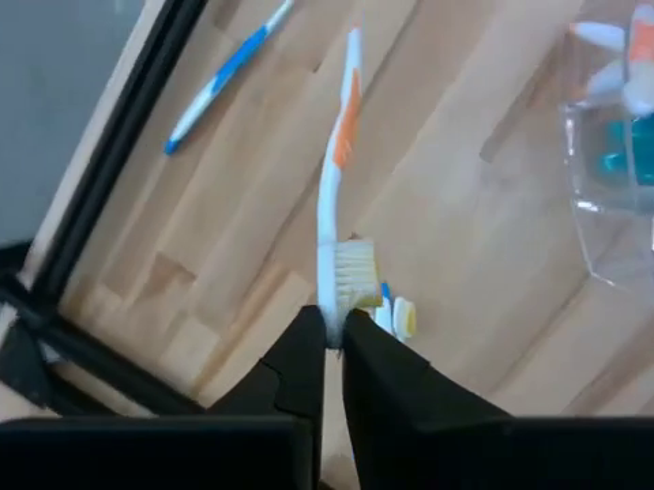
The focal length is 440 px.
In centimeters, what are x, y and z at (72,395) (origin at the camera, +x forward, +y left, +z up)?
(36.8, 22.5, -13.3)

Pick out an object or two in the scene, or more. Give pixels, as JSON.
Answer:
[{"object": "white-and-orange toothbrush", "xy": [337, 177]}]

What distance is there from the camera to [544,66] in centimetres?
31.9

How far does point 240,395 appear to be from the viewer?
0.209 feet

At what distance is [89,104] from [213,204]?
107.2 cm

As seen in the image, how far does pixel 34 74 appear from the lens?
1.171m

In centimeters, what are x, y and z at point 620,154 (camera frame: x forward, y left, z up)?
(31.5, -19.8, 6.1)

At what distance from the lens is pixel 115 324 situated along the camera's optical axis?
1.222ft

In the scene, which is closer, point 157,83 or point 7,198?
point 157,83

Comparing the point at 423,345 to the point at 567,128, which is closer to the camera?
the point at 567,128

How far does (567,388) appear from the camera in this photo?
0.361 meters

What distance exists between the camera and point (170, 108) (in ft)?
1.101

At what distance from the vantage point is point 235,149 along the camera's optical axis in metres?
0.340

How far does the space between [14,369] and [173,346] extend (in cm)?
14.2

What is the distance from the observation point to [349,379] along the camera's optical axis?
0.295 ft

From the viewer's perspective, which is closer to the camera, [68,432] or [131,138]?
[68,432]

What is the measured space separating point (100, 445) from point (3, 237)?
156.8 cm

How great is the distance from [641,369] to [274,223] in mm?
303
